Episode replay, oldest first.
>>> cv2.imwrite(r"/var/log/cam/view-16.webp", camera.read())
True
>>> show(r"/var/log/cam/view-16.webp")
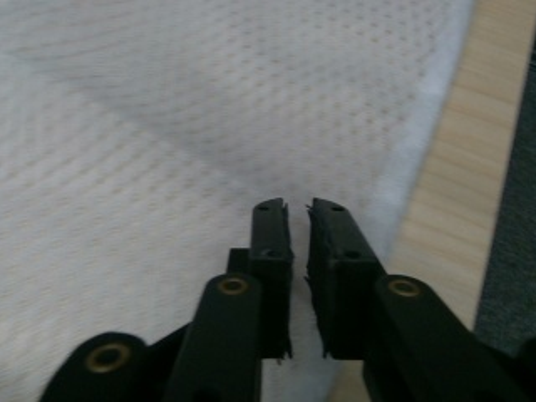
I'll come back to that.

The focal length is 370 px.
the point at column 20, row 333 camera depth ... 4.4 inches
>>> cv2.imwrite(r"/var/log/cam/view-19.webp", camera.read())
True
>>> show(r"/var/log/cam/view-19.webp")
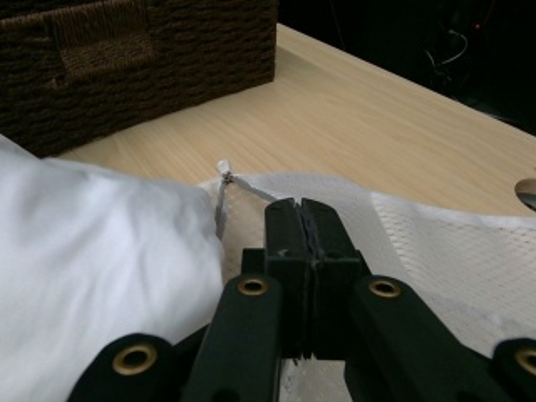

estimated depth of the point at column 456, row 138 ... 14.8 inches
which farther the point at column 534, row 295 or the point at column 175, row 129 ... the point at column 175, row 129
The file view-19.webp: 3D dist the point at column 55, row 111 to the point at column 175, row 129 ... 4.3 inches
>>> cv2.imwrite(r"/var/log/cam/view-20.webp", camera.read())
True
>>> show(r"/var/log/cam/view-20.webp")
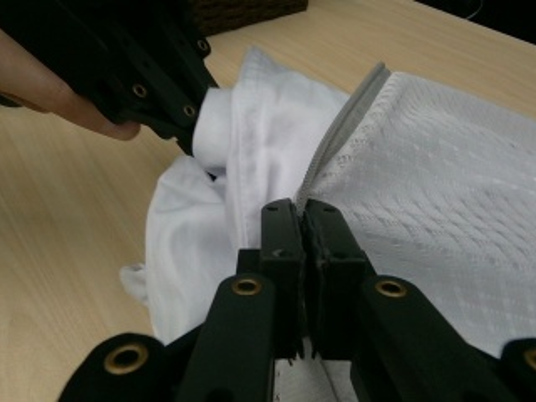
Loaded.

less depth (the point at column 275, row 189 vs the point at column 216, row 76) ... the point at column 275, row 189
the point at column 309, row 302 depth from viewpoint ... 3.3 inches
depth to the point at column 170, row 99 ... 5.7 inches
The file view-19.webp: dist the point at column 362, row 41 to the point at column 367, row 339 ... 68.1 inches
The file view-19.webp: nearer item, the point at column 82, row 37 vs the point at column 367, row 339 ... the point at column 367, row 339
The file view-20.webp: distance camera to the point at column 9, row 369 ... 6.9 inches
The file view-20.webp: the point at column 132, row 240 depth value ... 8.9 inches
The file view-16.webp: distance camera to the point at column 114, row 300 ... 4.6 inches
